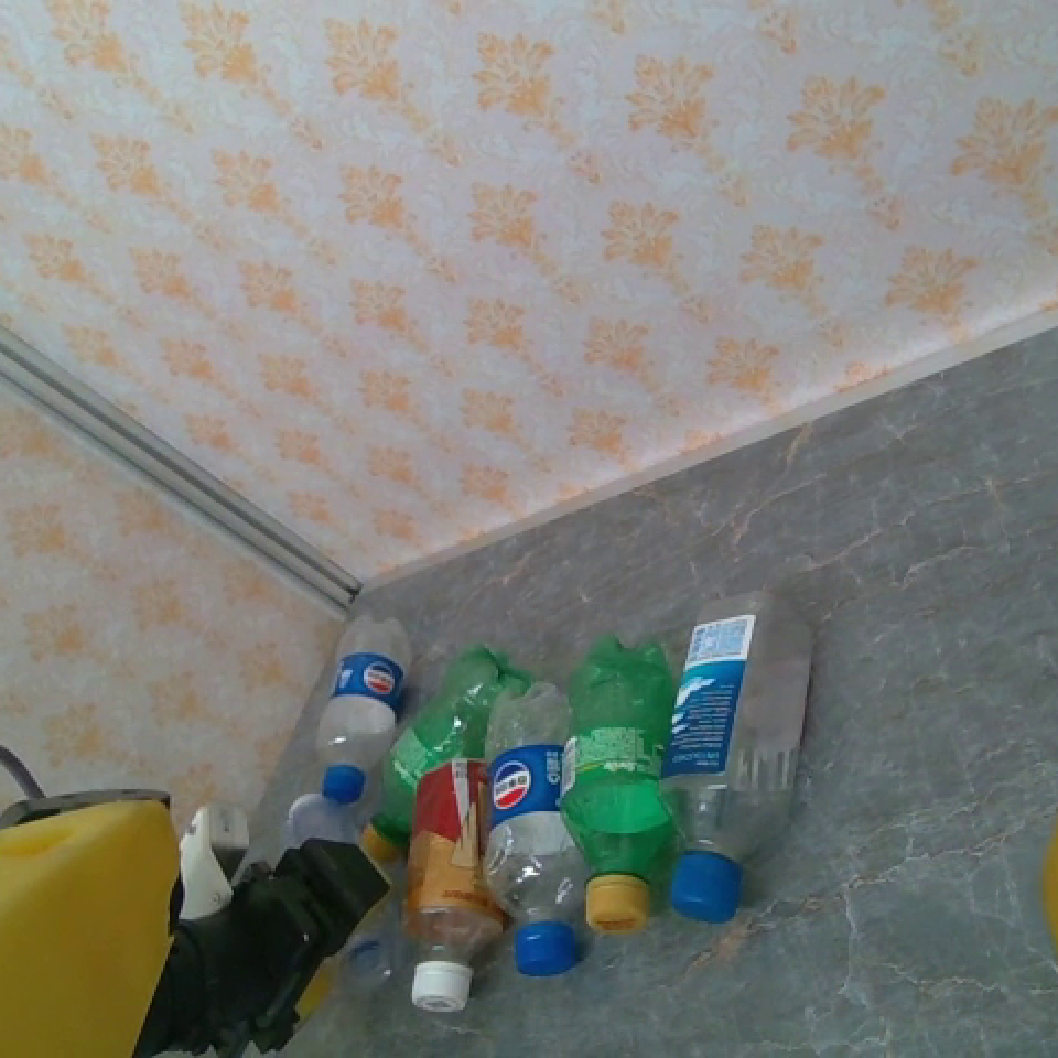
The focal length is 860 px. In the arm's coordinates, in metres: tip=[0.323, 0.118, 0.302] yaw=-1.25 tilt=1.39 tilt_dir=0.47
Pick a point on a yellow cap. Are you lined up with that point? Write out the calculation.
Yellow cap: at (618, 898)
Spot straight below the gripper: below the image
Offset right in the image ≈ -0.192 m
Offset up in the image ≈ 0.151 m
Image right, in the arm's axes = (cos(yaw), sin(yaw)) = (cos(-1.25), sin(-1.25)) = (0.315, -0.949)
Image up, in the arm's axes = (-sin(yaw), cos(yaw)) = (0.949, 0.315)
Move = offset right × image right + offset up × image up = -0.192 × (0.315, -0.949) + 0.151 × (0.949, 0.315) = (0.083, 0.230) m
Goal = tip + move = (0.323, 0.118) + (0.083, 0.230) = (0.406, 0.348) m
Length of the move = √(0.083² + 0.230²) = 0.245 m
Lined up (within 0.02 m)? 0.245 ≥ 0.02, so no
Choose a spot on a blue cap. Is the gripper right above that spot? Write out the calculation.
Blue cap: at (706, 882)
Spot straight below the gripper: below the image
Offset right in the image ≈ -0.143 m
Offset up in the image ≈ 0.143 m
Image right, in the arm's axes = (cos(yaw), sin(yaw)) = (cos(-1.25), sin(-1.25)) = (0.315, -0.949)
Image up, in the arm's axes = (-sin(yaw), cos(yaw)) = (0.949, 0.315)
Move = offset right × image right + offset up × image up = -0.143 × (0.315, -0.949) + 0.143 × (0.949, 0.315) = (0.091, 0.181) m
Goal = tip + move = (0.323, 0.118) + (0.091, 0.181) = (0.414, 0.299) m
Length of the move = √(0.091² + 0.181²) = 0.203 m
Lined up (within 0.02 m)? 0.203 ≥ 0.02, so no
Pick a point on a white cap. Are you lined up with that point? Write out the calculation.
White cap: at (441, 981)
Spot straight below the gripper: below the image
Offset right in the image ≈ -0.314 m
Offset up in the image ≈ 0.146 m
Image right, in the arm's axes = (cos(yaw), sin(yaw)) = (cos(-1.25), sin(-1.25)) = (0.315, -0.949)
Image up, in the arm's axes = (-sin(yaw), cos(yaw)) = (0.949, 0.315)
Move = offset right × image right + offset up × image up = -0.314 × (0.315, -0.949) + 0.146 × (0.949, 0.315) = (0.040, 0.344) m
Goal = tip + move = (0.323, 0.118) + (0.040, 0.344) = (0.363, 0.462) m
Length of the move = √(0.040² + 0.344²) = 0.346 m
Lined up (within 0.02 m)? 0.346 ≥ 0.02, so no
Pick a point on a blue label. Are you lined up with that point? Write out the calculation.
Blue label: at (525, 776)
Spot straight below the gripper: below the image
Offset right in the image ≈ -0.242 m
Offset up in the image ≈ 0.231 m
Image right, in the arm's axes = (cos(yaw), sin(yaw)) = (cos(-1.25), sin(-1.25)) = (0.315, -0.949)
Image up, in the arm's axes = (-sin(yaw), cos(yaw)) = (0.949, 0.315)
Move = offset right × image right + offset up × image up = -0.242 × (0.315, -0.949) + 0.231 × (0.949, 0.315) = (0.143, 0.302) m
Goal = tip + move = (0.323, 0.118) + (0.143, 0.302) = (0.466, 0.420) m
Length of the move = √(0.143² + 0.302²) = 0.334 m
Lined up (within 0.02 m)? 0.334 ≥ 0.02, so no
